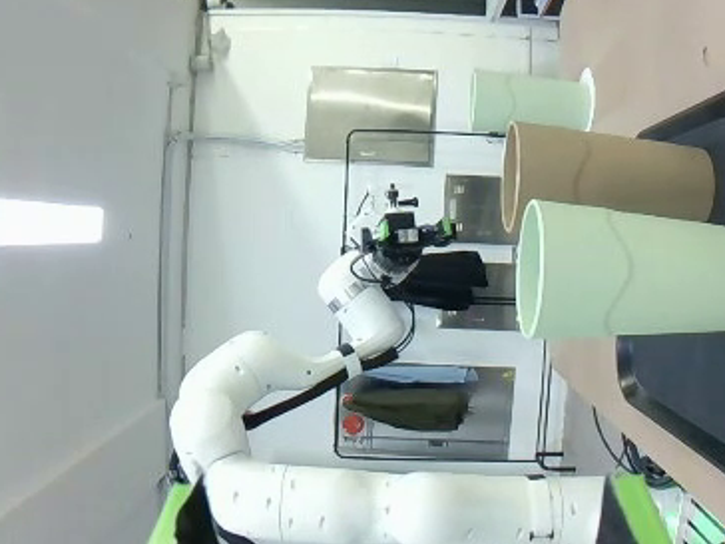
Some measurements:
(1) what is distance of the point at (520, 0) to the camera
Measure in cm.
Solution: 361.3 centimetres
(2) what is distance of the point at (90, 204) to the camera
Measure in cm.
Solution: 335.1 centimetres
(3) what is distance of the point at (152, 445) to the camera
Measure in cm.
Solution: 411.3 centimetres
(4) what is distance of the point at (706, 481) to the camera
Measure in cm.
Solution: 48.7 centimetres
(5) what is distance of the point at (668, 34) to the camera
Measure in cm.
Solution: 60.8 centimetres
